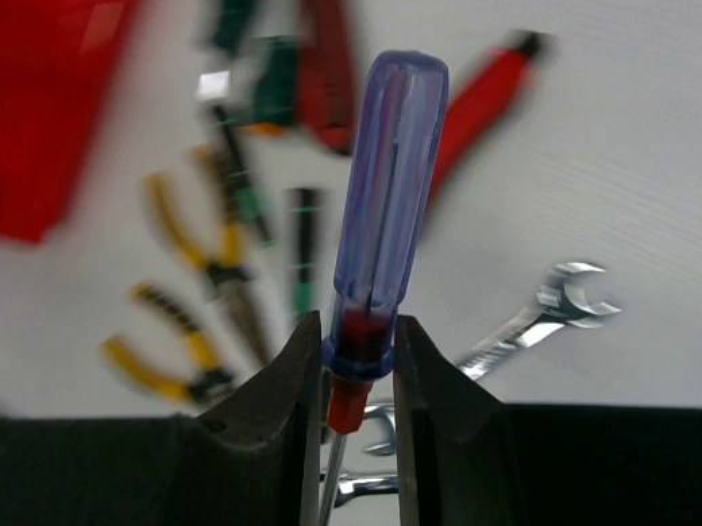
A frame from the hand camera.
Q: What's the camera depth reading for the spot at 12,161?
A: 42.4cm
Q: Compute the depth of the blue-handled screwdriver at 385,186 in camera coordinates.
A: 12.0cm
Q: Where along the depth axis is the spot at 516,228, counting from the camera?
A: 29.9cm
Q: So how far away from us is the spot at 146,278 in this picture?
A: 39.0cm
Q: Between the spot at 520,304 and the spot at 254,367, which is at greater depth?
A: The spot at 254,367
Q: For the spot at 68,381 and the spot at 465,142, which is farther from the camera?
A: The spot at 68,381
